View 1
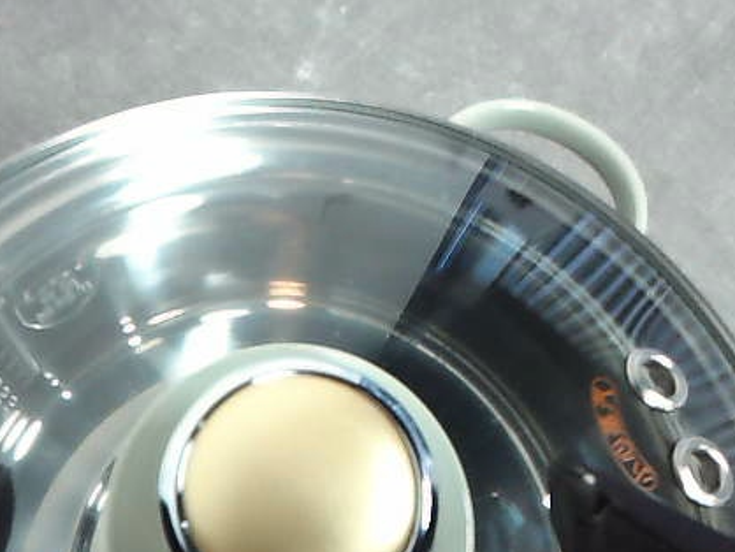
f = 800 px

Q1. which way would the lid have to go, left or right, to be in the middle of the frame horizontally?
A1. Left

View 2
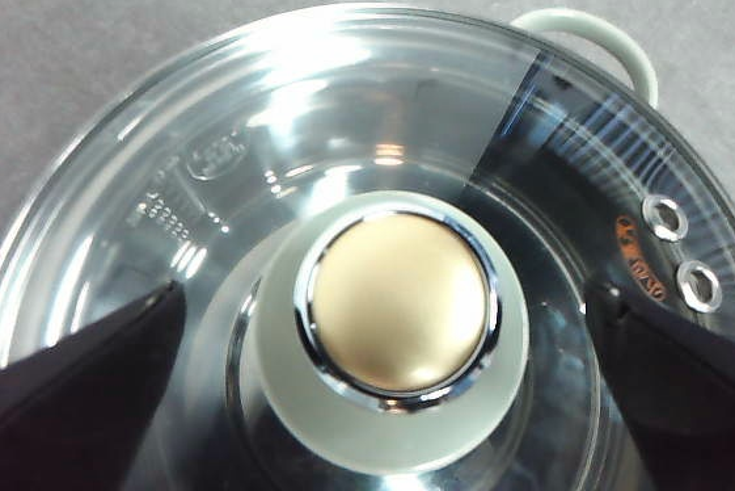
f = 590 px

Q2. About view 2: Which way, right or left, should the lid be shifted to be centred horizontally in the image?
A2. Left

